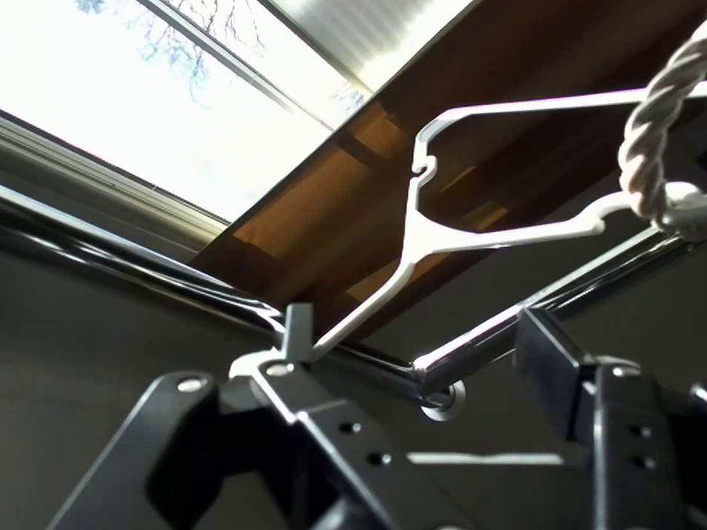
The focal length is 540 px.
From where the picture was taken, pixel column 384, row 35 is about 37.0 inches away.
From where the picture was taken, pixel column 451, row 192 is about 40.6 inches away.
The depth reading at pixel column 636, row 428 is 3.9 inches.
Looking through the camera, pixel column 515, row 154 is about 39.6 inches away.
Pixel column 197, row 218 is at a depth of 46.8 inches.
